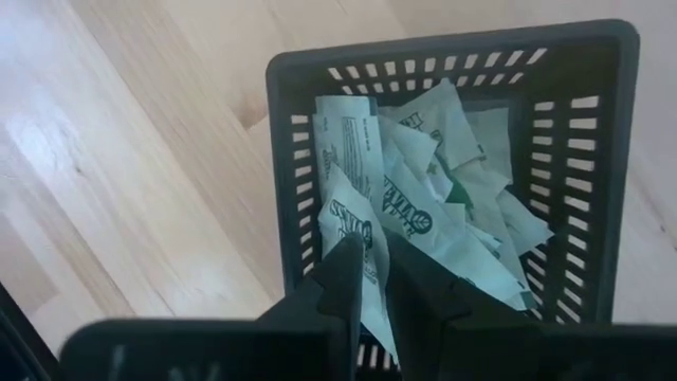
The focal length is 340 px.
### Point (326,55) to the bin seen at (444,58), how far in inches? Answer in JSON.
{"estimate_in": 1.6}

### Now find how far point (209,230) is from point (330,122). [inches] Answer in JSON.
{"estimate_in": 4.4}

### What distance separates the bin seen at (444,58) from the camera in inches? Answer in JSON.
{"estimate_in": 4.6}

### Depth-wise, point (326,55) or point (50,130): which comes first? Answer in JSON.
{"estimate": "point (326,55)"}

### In this picture, how far from the camera is point (209,230) in inches? Answer in JSON.
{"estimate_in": 8.0}

### For the log: distance between point (589,291) and point (459,77) in inches? Answer in JSON.
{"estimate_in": 3.5}

### which one is more distant point (598,56) or point (330,122)
Answer in JSON.
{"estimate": "point (330,122)"}

### Does point (459,77) or point (589,291) sit farther from the camera? Answer in JSON.
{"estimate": "point (459,77)"}

